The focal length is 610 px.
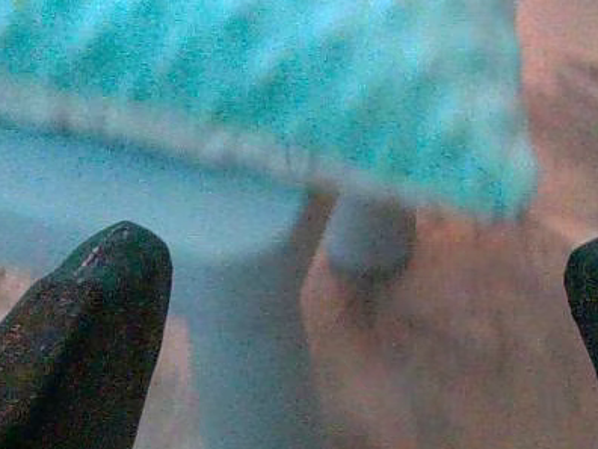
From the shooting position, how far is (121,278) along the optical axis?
0.267ft

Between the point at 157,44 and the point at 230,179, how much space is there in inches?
1.95

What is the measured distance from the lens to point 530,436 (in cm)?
45.2

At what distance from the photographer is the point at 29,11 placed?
0.170m

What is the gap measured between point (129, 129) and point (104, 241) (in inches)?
3.94

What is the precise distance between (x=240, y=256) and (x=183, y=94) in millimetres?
50

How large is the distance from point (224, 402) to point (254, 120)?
0.505ft

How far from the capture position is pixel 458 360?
0.492 meters

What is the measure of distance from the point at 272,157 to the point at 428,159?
0.046 metres

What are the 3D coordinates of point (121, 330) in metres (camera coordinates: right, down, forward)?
(-0.023, 0.014, 0.080)

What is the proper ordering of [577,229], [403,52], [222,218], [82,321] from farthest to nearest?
[577,229]
[222,218]
[403,52]
[82,321]

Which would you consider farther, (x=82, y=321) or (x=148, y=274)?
(x=148, y=274)

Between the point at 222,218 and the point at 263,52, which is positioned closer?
the point at 263,52

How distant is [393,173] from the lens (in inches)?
6.29

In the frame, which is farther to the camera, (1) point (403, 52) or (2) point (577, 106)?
(2) point (577, 106)

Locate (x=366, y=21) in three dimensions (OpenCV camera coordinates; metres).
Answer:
(0.017, -0.050, 0.150)

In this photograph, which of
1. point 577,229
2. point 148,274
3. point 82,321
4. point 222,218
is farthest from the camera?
point 577,229

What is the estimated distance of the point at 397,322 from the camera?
51.4 cm

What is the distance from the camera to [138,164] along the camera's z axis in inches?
7.97

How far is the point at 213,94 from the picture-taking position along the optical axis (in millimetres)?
164

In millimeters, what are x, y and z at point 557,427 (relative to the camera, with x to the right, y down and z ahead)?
(195, 153, 456)

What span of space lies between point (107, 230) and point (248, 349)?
0.142 metres

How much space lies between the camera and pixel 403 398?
0.472 m
